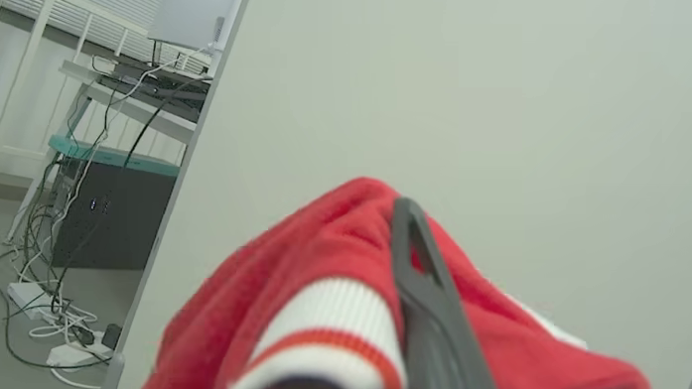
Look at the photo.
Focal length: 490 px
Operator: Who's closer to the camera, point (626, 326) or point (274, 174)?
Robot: point (626, 326)
